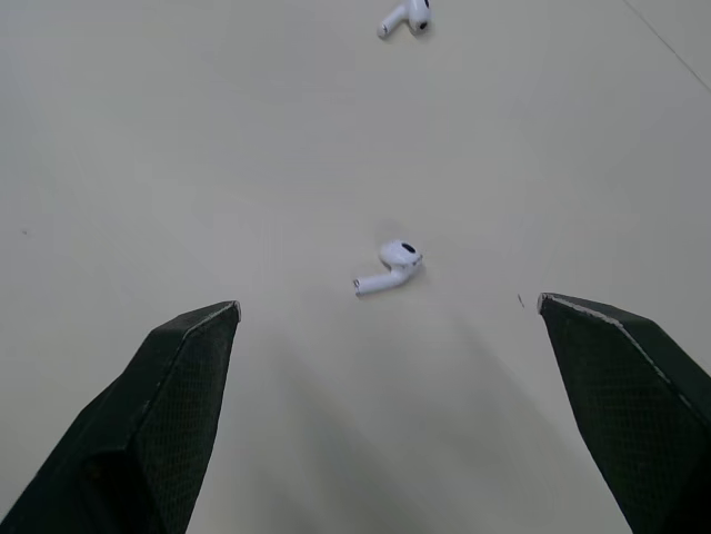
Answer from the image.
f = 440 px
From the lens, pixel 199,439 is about 3 inches away.
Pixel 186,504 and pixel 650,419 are 3 inches apart.
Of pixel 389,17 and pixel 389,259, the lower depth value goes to pixel 389,259.
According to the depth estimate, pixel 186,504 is 3 inches from the camera.
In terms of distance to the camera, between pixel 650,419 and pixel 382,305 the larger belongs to pixel 382,305.
